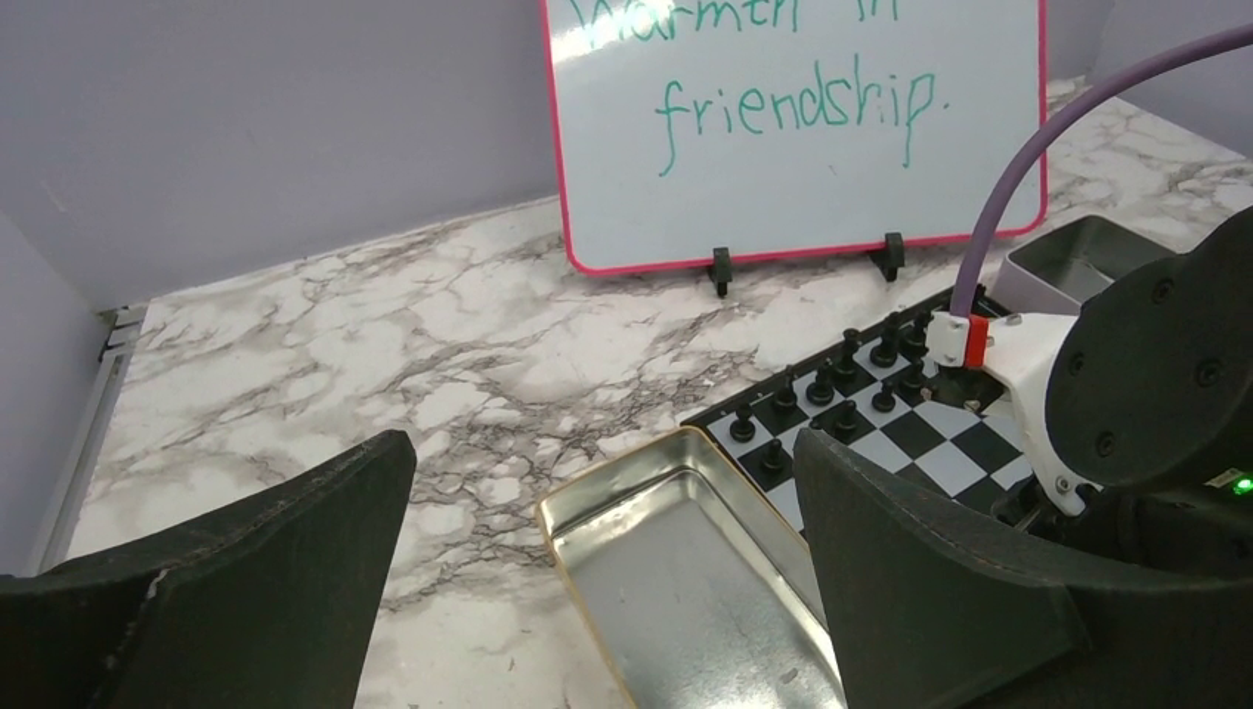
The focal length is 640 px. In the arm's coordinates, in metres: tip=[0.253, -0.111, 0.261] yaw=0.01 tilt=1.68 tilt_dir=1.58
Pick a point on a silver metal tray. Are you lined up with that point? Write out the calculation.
Silver metal tray: pixel (684, 567)
Going straight down, the gripper lands: below the picture
Offset right in the picture ≈ 0.025 m
Offset up in the picture ≈ 0.097 m
Picture right, in the arm's axes = (cos(yaw), sin(yaw)) = (cos(0.01), sin(0.01)) = (1.000, 0.010)
Picture up, in the arm's axes = (-sin(yaw), cos(yaw)) = (-0.010, 1.000)
Move = offset right × picture right + offset up × picture up = 0.025 × (1.000, 0.010) + 0.097 × (-0.010, 1.000) = (0.024, 0.097) m
Goal = tip + move = (0.253, -0.111) + (0.024, 0.097) = (0.277, -0.014) m
Distance to move = √(0.024² + 0.097²) = 0.100 m
Lined up (within 0.02 m)? 0.100 ≥ 0.02, so no
